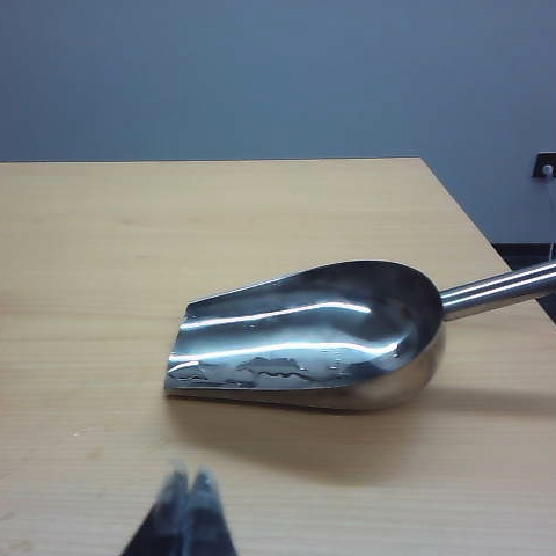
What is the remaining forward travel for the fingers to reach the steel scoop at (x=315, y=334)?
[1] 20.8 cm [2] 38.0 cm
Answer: 1
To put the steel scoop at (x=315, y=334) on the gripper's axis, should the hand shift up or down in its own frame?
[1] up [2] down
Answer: 2
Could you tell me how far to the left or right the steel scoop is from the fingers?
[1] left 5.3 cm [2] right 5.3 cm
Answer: 2
